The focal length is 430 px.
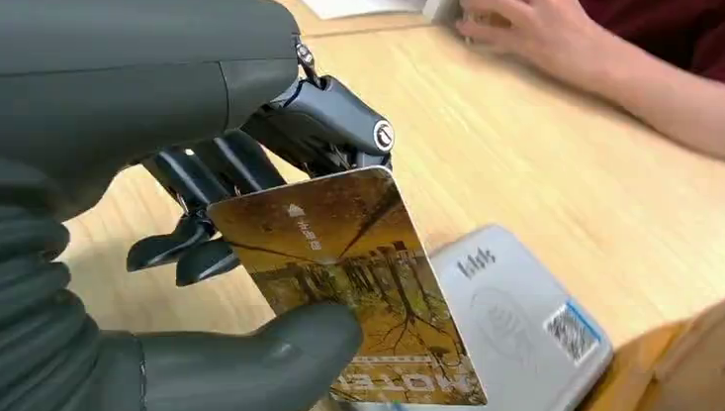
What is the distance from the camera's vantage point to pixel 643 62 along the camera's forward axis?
35.7cm

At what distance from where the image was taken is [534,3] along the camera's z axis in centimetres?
34.6

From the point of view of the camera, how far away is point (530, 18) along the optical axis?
0.351 metres

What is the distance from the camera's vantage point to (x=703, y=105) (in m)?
0.356

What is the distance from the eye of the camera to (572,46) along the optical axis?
0.356 m

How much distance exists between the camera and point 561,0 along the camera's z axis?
342 millimetres

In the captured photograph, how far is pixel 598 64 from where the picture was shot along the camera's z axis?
1.178ft

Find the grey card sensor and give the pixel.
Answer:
(507, 339)
